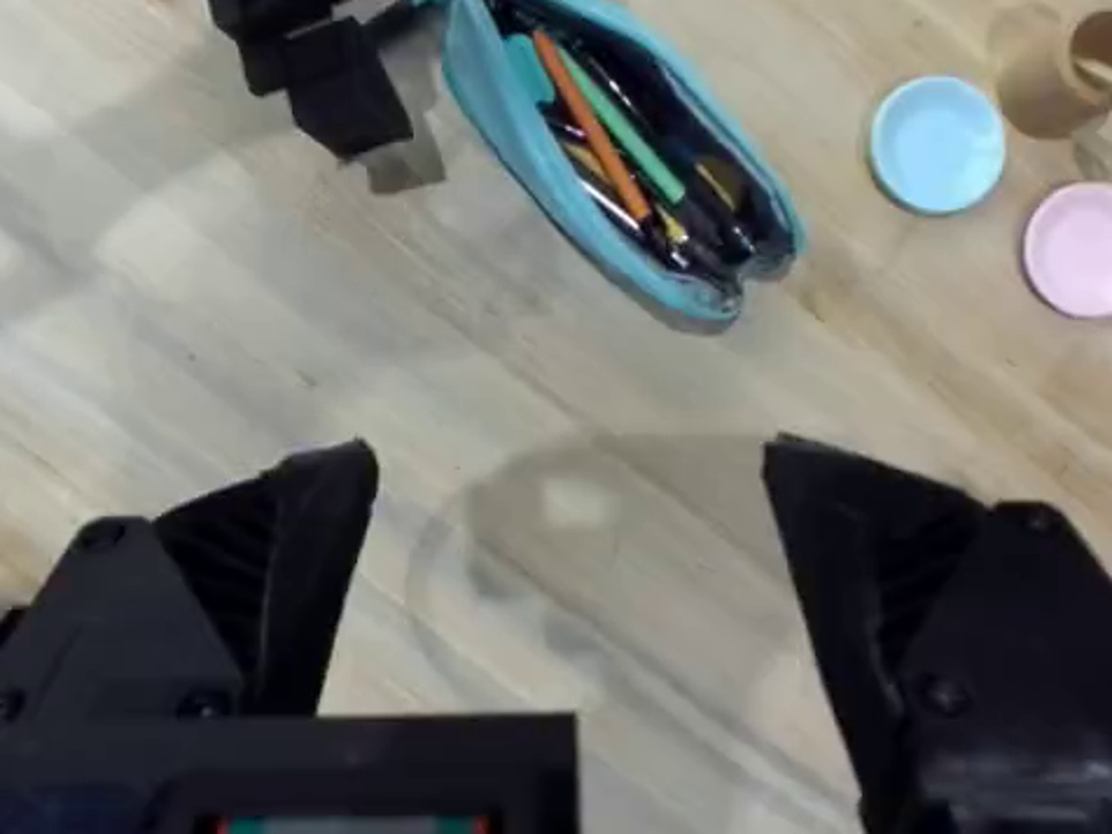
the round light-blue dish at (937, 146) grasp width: 3.3 inches.
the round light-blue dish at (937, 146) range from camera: 19.7 inches.
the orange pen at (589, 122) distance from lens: 18.0 inches.
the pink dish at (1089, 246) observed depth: 19.9 inches.
